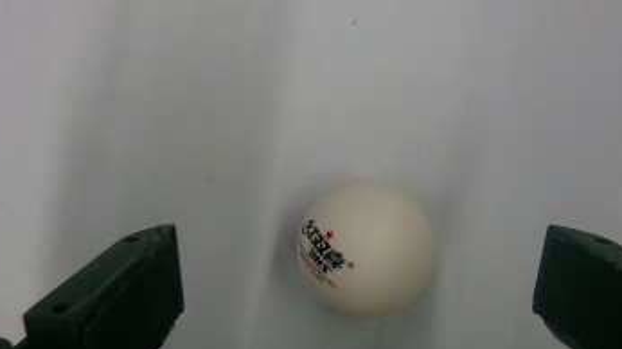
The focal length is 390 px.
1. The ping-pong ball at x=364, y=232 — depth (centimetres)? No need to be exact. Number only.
10
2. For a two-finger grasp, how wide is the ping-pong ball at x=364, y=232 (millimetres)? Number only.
36
